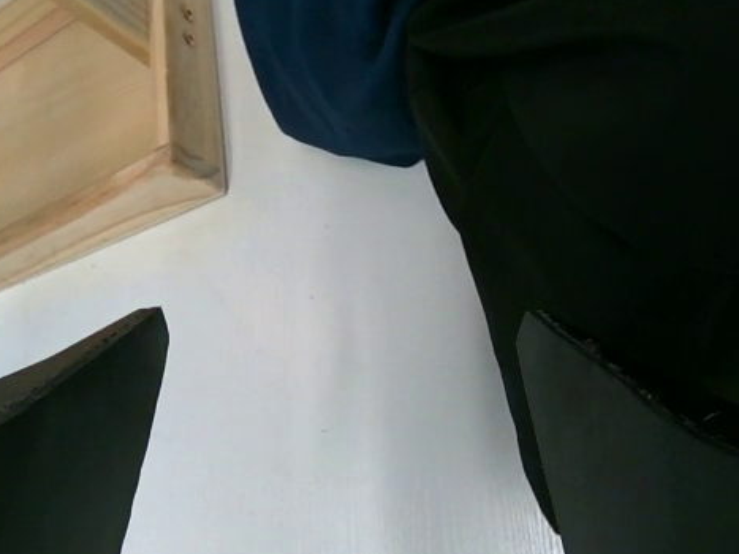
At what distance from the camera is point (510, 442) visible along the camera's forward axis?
0.292 metres

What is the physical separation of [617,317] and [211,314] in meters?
0.280

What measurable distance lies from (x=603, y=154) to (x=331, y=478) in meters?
0.232

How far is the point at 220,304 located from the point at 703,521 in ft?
1.086

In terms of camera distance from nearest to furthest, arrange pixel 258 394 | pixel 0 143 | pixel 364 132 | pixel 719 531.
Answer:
pixel 719 531
pixel 364 132
pixel 258 394
pixel 0 143

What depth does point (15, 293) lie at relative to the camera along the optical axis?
468mm

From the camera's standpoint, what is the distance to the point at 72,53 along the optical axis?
48.8cm

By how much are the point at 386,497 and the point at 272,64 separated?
0.217m

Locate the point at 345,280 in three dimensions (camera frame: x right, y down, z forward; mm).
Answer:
(-14, 0, 346)

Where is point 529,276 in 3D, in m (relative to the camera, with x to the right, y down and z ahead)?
(0.042, -0.001, 0.167)

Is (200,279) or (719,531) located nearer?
(719,531)

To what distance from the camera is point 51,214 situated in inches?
15.36

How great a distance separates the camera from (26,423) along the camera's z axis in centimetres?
8.5

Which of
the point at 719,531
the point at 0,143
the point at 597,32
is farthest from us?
the point at 0,143

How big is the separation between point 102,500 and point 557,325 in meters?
0.098

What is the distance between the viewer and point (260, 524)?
33.0 centimetres

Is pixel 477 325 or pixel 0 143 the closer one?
pixel 477 325

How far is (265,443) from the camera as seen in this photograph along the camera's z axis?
0.341 metres

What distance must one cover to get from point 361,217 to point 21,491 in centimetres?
28.1

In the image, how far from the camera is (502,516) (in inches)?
11.15

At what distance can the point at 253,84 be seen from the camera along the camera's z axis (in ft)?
1.356

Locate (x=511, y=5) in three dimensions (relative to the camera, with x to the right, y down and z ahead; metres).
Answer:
(0.037, -0.072, 0.163)

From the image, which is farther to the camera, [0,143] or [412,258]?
[0,143]
